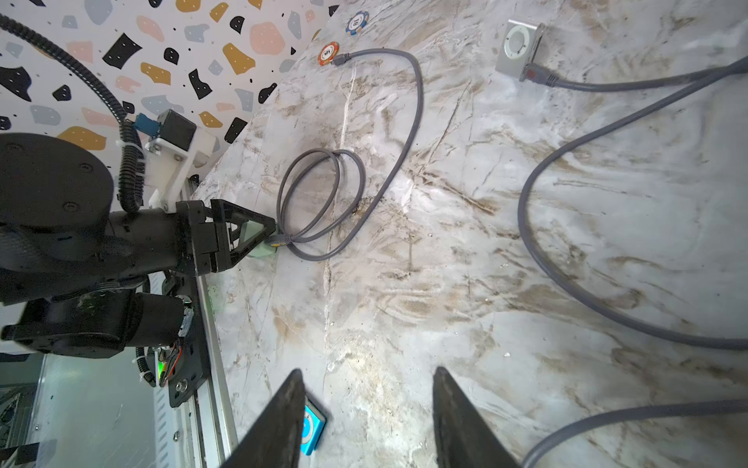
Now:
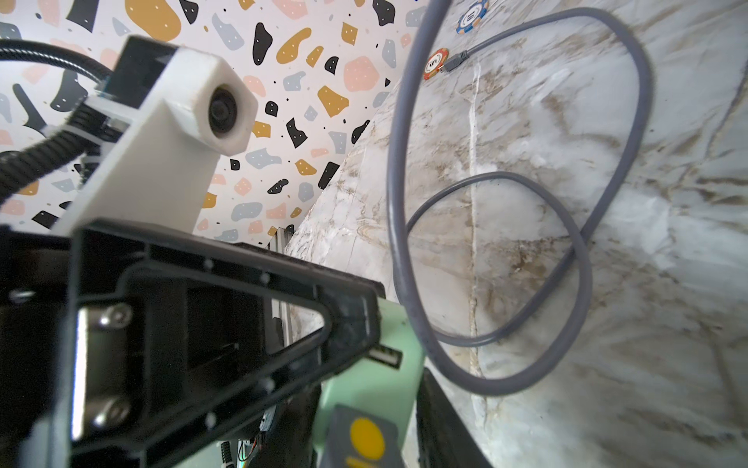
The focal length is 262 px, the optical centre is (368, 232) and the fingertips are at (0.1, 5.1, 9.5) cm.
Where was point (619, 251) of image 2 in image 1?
[393, 204]
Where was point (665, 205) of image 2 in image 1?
[412, 183]
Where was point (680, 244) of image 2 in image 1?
[412, 202]
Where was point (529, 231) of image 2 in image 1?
[362, 192]
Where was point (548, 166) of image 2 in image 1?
[377, 155]
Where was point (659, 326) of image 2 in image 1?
[398, 238]
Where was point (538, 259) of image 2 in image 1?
[363, 208]
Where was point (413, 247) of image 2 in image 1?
[300, 199]
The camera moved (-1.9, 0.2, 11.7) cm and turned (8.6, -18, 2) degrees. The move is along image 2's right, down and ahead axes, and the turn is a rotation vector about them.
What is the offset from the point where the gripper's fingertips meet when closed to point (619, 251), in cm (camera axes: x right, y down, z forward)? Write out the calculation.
Same point in image 1: (393, 204)
Lens distortion: small
With the camera's turn undone = (393, 204) rotated by (-8.6, 18, -2) degrees = (481, 241)
Disparity in x = 481 − 619 = -138 px
Pixels from centre = 481 − 368 = 113 px
Depth = (focal length × move right − pixels from centre × move ahead) / disparity = (262 × (-1.9) − 113 × 11.7) / (-138) = (-497.8 − 1322.1) / (-138) = -1819.9 / (-138) = 13.2 cm
Right of the camera = (x − centre x) × depth / focal length = (619 − 368) × 13.2 / 262 = 12.6 cm
Down from the camera = (y − centre y) × depth / focal length = (251 − 232) × 13.2 / 262 = 1.0 cm
From the fingertips = (right, down, depth) − fingertips = (12.6, 1.0, 13.2) − (0.1, 5.1, 9.5) = (12.5, -4.1, 3.7) cm
Between the fingers? no
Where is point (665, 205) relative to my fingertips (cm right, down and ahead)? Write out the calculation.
Same point in image 1: (412, 183)
Lens distortion: small
With the camera's turn undone = (412, 183) rotated by (-8.6, 18, -2) degrees = (502, 217)
Disparity in x = 502 − 665 = -163 px
Pixels from centre = 502 − 368 = 134 px
Depth = (focal length × move right − pixels from centre × move ahead) / disparity = (262 × (-1.9) − 134 × 11.7) / (-163) = (-497.8 − 1567.8) / (-163) = -2065.6 / (-163) = 12.7 cm
Right of the camera = (x − centre x) × depth / focal length = (665 − 368) × 12.7 / 262 = 14.4 cm
Down from the camera = (y − centre y) × depth / focal length = (205 − 232) × 12.7 / 262 = -1.3 cm
From the fingertips = (right, down, depth) − fingertips = (14.4, -1.3, 12.7) − (0.1, 5.1, 9.5) = (14.3, -6.4, 3.2) cm
Between the fingers? no
